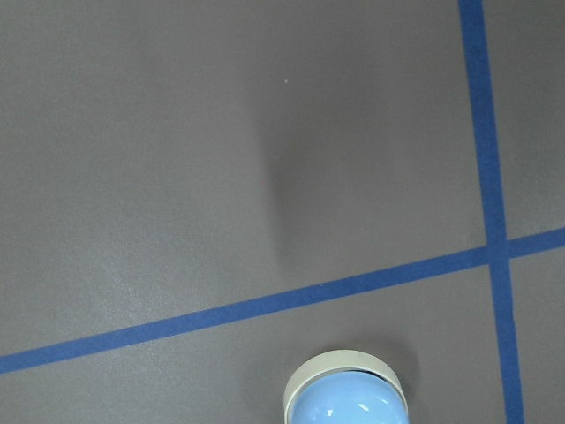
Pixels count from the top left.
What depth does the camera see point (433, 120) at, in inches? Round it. 8
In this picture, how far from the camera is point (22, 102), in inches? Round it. 7
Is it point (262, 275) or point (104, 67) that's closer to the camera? point (104, 67)
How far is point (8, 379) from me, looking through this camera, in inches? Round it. 9
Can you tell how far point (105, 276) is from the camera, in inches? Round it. 8
